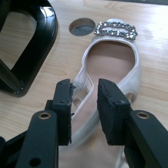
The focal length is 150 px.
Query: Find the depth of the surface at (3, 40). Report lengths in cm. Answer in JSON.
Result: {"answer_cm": 28.9}
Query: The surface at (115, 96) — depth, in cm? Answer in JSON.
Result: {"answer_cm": 8.4}
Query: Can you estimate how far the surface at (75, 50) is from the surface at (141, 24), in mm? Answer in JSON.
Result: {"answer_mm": 122}
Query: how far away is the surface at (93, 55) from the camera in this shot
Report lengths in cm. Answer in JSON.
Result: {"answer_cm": 22.8}
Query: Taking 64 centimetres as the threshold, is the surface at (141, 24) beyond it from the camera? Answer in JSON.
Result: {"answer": false}
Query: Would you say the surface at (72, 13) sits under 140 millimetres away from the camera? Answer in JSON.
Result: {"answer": false}
